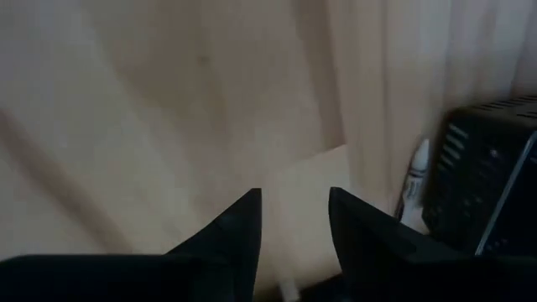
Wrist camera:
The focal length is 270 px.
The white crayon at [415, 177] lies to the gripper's right.
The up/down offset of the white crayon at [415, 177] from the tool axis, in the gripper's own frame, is 0.023 meters down.
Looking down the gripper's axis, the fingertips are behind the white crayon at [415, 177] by 0.068 meters.
